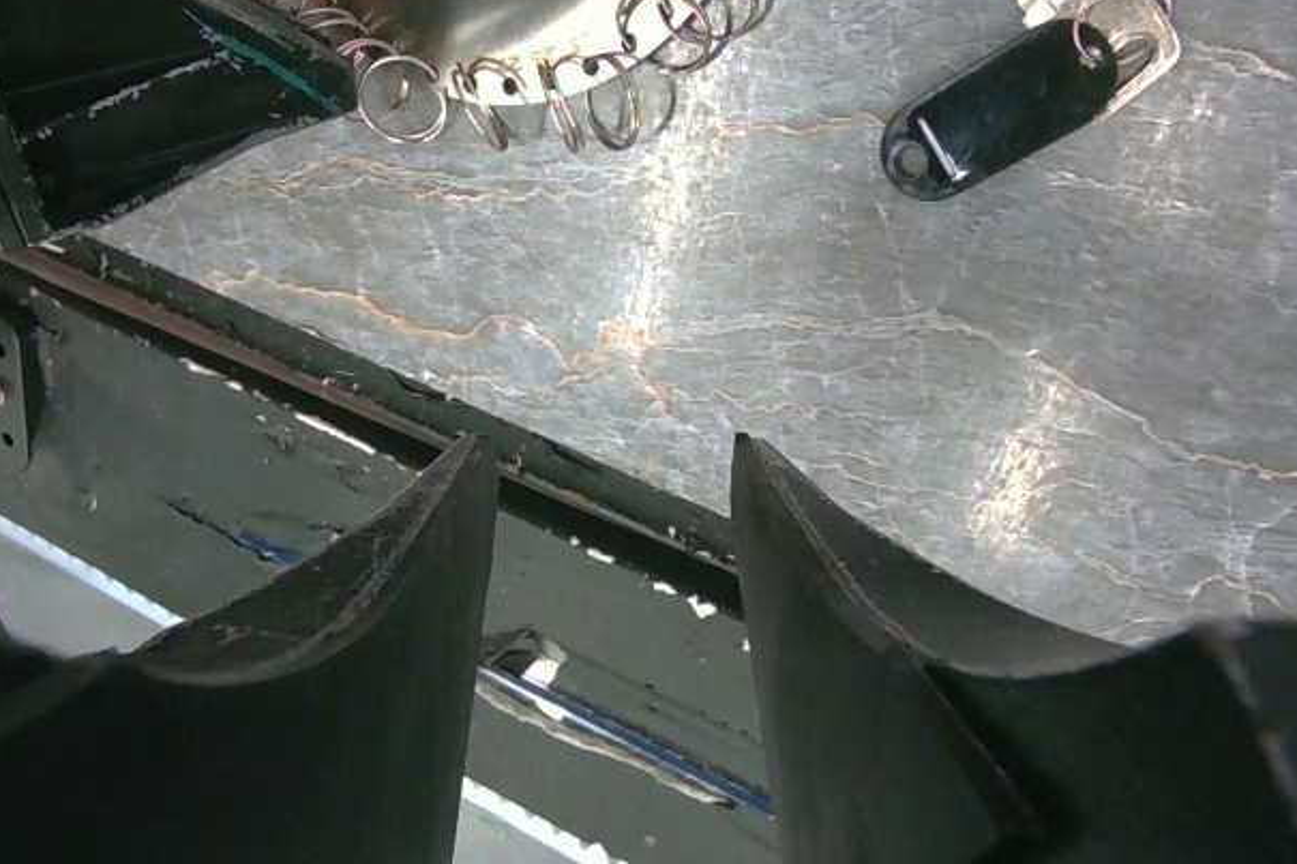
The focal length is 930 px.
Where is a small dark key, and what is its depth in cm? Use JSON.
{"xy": [1034, 91], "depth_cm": 18.4}
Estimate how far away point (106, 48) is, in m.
0.178
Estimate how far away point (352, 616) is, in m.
0.081
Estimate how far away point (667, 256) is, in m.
0.232
